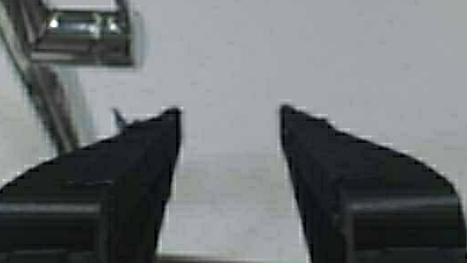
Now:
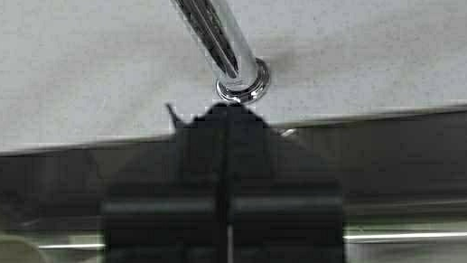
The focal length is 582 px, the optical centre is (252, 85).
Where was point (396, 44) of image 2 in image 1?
[260, 187]
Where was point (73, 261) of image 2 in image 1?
out of view
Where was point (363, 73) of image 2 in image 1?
[219, 212]
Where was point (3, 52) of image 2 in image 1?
out of view
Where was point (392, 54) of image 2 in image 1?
[253, 197]
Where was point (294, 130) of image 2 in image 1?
hidden
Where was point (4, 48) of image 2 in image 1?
out of view
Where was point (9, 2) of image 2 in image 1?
out of view
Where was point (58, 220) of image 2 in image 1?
out of view
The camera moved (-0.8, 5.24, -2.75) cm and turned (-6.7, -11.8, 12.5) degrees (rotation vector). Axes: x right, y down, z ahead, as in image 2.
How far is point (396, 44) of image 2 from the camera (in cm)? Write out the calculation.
Match in image 1: (260, 187)
Lens distortion: small
Without the rotation = (260, 187) rotated by (6.7, 11.8, -12.5) degrees = (395, 103)
Parallax in y = 103 - 44 = 59 px
Pixels from centre = 103 - 85 = 18 px
Depth = (focal length · move down - pixels from centre · move ahead) / parallax = (582 · 5.24 - 18 · (-2.75)) / 59 = (3049.68 - (-49.5)) / 59 = 3099.18 / 59 = 52.5 cm
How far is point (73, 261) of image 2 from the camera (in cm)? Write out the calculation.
Match in image 1: out of view, so can't triangulate
Estimated depth ≈ 70.3 cm
